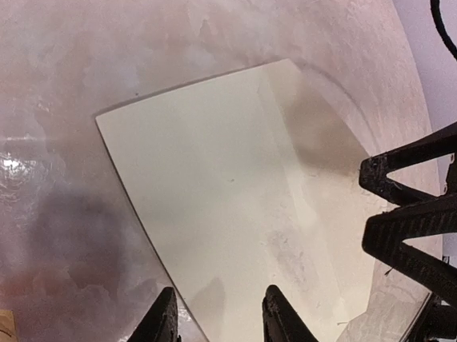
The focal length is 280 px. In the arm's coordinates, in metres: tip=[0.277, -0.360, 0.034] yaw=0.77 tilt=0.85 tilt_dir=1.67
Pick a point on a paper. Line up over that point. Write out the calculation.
Paper: at (236, 165)
Where the gripper would land: (176, 278)
Error right in the image ≈ 0.037 m
Error up in the image ≈ 0.056 m
Image right, in the arm's axes = (cos(yaw), sin(yaw)) = (cos(0.77), sin(0.77)) = (0.718, 0.696)
Image up, in the arm's axes = (-sin(yaw), cos(yaw)) = (-0.696, 0.718)
Move = error right × image right + error up × image up = 0.037 × (0.718, 0.696) + 0.056 × (-0.696, 0.718) = (-0.012, 0.066) m
Target = tip + move = (0.277, -0.360) + (-0.012, 0.066) = (0.265, -0.294) m
Length of the move = √((-0.012)² + 0.066²) = 0.067 m
Already lined up (within 0.02 m)? 0.067 ≥ 0.02, so no
